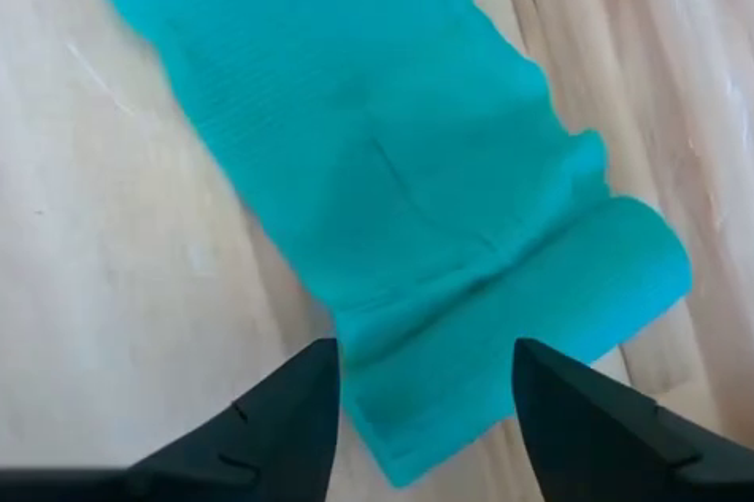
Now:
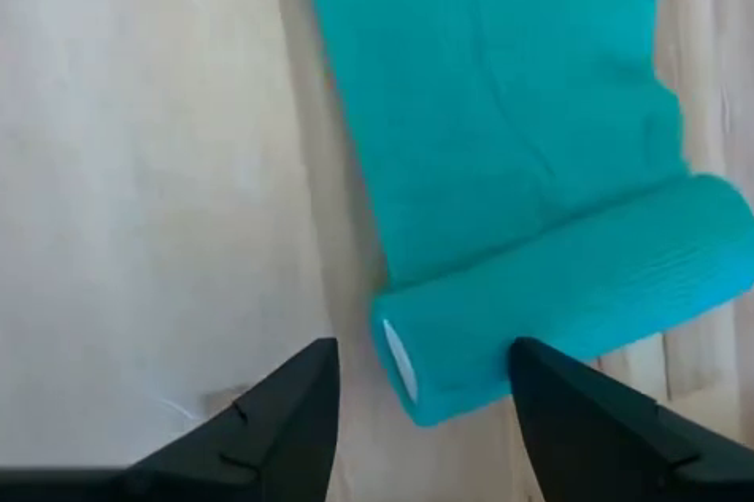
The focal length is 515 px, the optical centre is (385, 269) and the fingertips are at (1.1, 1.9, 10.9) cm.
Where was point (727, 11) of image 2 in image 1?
[626, 38]
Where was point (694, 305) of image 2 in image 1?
[642, 316]
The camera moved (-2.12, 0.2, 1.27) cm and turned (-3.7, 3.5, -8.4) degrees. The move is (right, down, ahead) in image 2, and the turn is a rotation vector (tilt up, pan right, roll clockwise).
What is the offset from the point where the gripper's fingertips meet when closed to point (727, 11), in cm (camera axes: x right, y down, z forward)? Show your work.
Match in image 1: (626, 38)
Lens distortion: small
Without the rotation = (626, 38) rotated by (3.7, -3.5, 8.4) degrees = (628, 40)
Parallax in x = 628 - 727 = -99 px
Pixels from centre = 628 - 385 = 243 px
Depth = (focal length * move right - pixels from centre * move ahead) / parallax = (515 * (-2.12) - 243 * 1.27) / (-99) = (-1091.8 - 308.61) / (-99) = -1400.41 / (-99) = 14.1 cm
Right of the camera = (x - centre x) * depth / focal length = (727 - 385) * 14.1 / 515 = 9.4 cm
Down from the camera = (y - centre y) * depth / focal length = (11 - 269) * 14.1 / 515 = -7.1 cm
From the fingertips = (right, down, depth) - fingertips = (9.4, -7.1, 14.1) - (1.1, 1.9, 10.9) = (8.3, -9.0, 3.2) cm
Is that point where the fingertips would close? no
